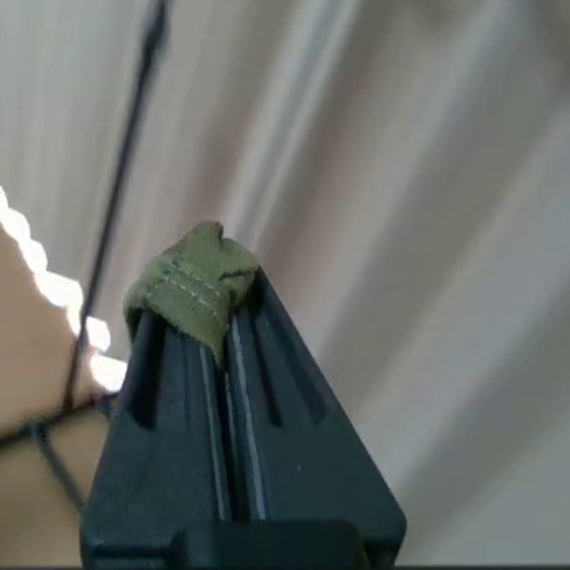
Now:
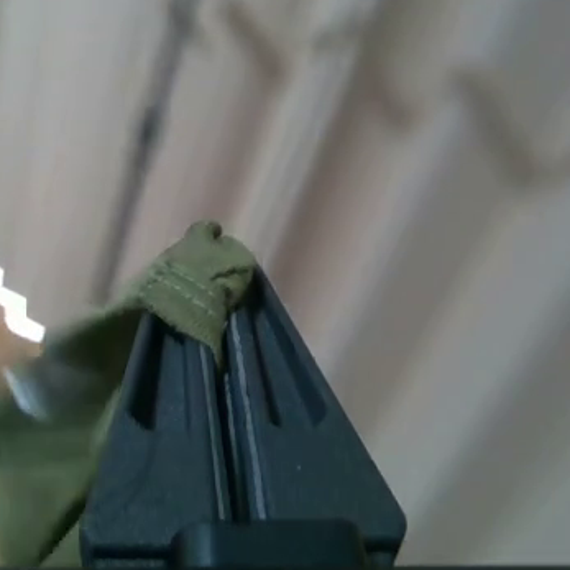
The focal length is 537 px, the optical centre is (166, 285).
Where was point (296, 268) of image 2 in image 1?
[315, 193]
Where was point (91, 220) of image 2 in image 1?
[96, 145]
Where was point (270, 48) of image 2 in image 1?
out of view
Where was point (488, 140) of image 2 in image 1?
[538, 44]
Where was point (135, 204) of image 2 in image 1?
[143, 126]
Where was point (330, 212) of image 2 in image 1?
[354, 131]
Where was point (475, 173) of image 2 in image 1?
[519, 83]
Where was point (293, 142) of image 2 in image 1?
[313, 52]
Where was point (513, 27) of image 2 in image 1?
out of view
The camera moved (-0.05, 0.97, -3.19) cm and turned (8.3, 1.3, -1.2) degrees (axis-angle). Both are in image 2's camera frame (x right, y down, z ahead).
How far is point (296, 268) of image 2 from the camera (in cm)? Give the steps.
In image 1: (315, 193)
Lens distortion: small
Corrected for the turn = (315, 193) rotated by (-8.3, -1.3, 1.2) degrees = (301, 275)
Disparity in y = 275 − 268 = 7 px, too small to triangulate
Estimated depth ≈ 74.2 cm
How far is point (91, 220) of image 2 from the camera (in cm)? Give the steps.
In image 1: (96, 145)
Lens distortion: small
Corrected for the turn = (96, 145) rotated by (-8.3, -1.3, 1.2) degrees = (88, 224)
Disparity in y = 224 − 220 = 4 px, too small to triangulate
Estimated depth ≈ 103.9 cm
